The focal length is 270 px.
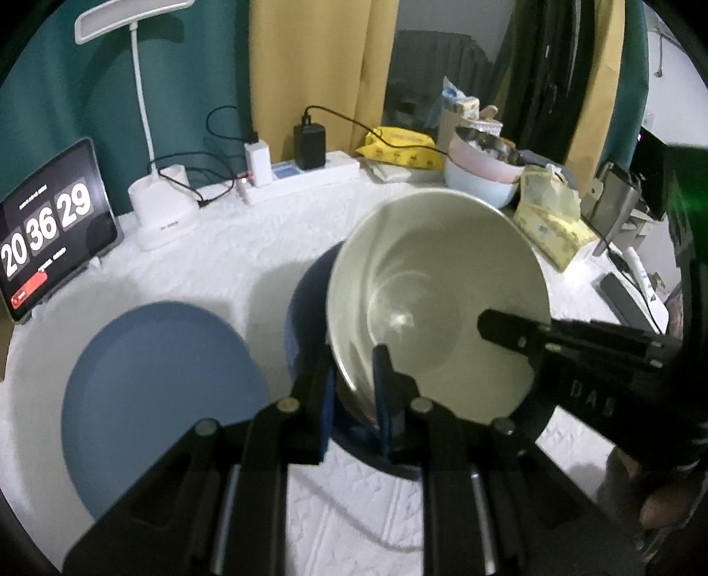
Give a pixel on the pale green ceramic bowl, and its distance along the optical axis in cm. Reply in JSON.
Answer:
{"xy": [436, 301], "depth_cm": 18.1}

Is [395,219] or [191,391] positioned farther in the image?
[191,391]

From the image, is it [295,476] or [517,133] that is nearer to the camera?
[295,476]

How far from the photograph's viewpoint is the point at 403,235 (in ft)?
0.53

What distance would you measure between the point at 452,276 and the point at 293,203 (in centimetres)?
27.2

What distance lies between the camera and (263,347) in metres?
0.22

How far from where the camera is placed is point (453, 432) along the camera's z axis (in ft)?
0.20

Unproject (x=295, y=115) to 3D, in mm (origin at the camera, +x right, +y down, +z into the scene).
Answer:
(-87, -268, 361)

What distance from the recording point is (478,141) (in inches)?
13.76

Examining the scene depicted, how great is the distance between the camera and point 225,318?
0.777ft

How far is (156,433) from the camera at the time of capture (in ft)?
0.47

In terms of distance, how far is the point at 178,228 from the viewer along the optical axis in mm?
313

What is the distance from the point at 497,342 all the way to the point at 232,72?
0.49 metres

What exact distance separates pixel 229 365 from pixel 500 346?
0.619 feet

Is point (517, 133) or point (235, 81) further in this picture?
point (517, 133)

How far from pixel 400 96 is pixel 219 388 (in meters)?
0.87

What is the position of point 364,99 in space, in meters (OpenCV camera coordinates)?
(0.024, -0.318, 0.386)

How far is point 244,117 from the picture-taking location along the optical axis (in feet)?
1.19
